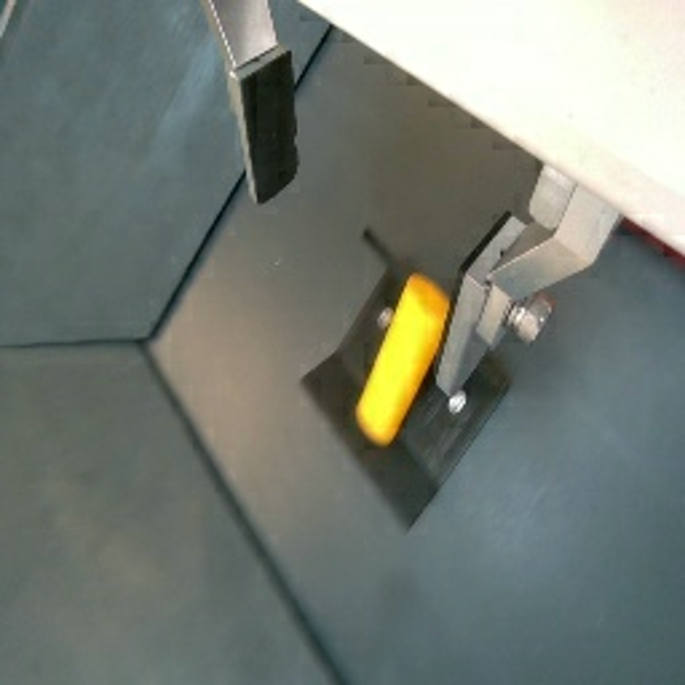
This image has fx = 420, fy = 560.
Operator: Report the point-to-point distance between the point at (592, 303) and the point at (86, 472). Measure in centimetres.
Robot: 43.3
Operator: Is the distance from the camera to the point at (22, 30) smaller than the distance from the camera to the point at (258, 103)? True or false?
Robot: false
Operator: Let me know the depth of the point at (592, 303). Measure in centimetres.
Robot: 29.5
